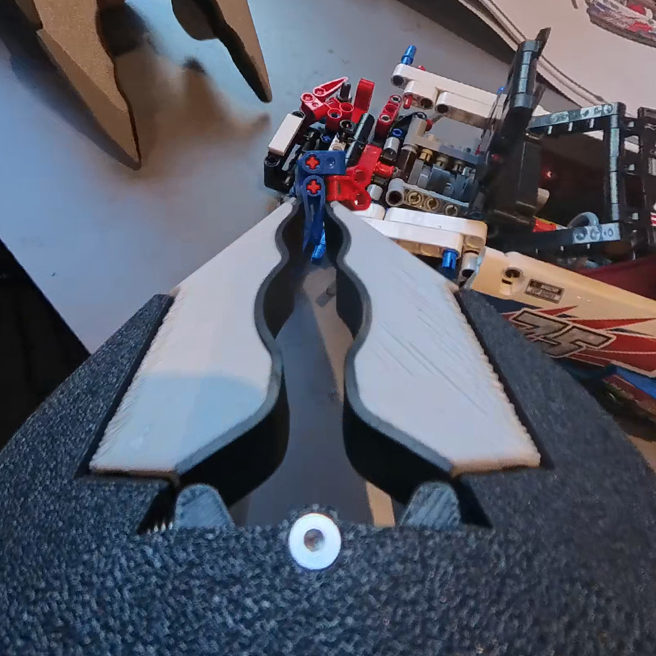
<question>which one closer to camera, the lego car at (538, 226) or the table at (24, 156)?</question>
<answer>the lego car</answer>
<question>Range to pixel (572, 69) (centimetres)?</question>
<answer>28.0 centimetres</answer>
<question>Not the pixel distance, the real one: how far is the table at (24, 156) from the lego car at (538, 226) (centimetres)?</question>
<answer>23.6 centimetres</answer>
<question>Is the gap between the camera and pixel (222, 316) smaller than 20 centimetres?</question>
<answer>yes</answer>
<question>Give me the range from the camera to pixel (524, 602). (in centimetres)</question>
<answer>5.3 centimetres</answer>
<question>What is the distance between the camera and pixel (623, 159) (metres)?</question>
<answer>0.159 metres</answer>
